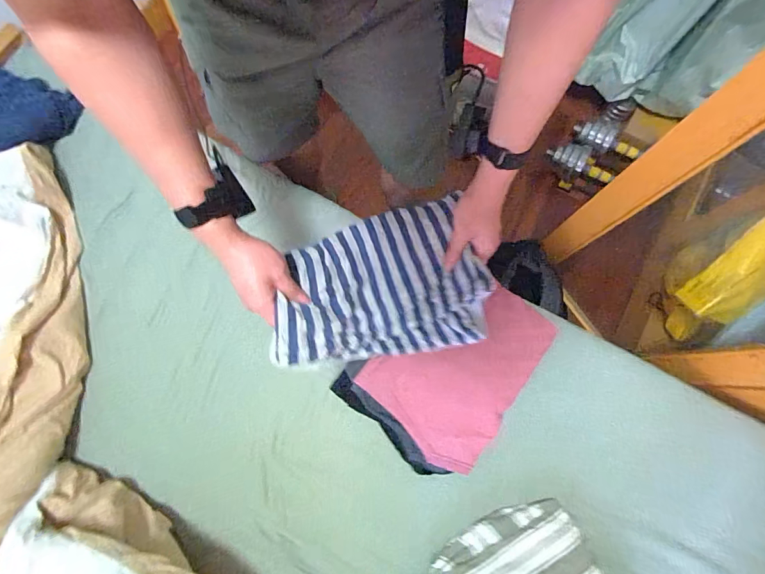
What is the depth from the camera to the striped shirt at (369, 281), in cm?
56.9
